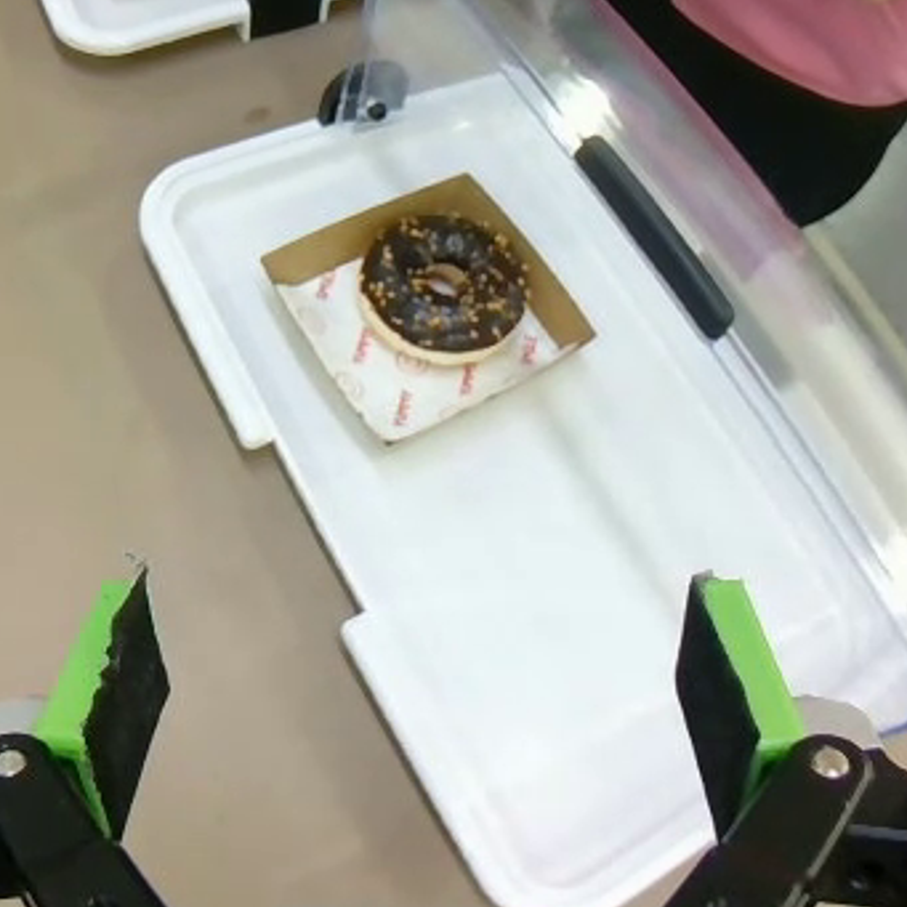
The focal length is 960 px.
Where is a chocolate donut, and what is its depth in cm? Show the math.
Position in the image: (442, 285)
Edges: (360, 289), (525, 289)
Apparent size = 525 - 360 = 165 px
Actual size ≈ 9.1 cm
Depth = focal length × actual size / apparent size = 960 × 9.1 / 165 = 52.9 cm
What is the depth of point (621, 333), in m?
0.561
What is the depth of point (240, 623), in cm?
44.8
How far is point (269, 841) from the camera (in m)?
0.398
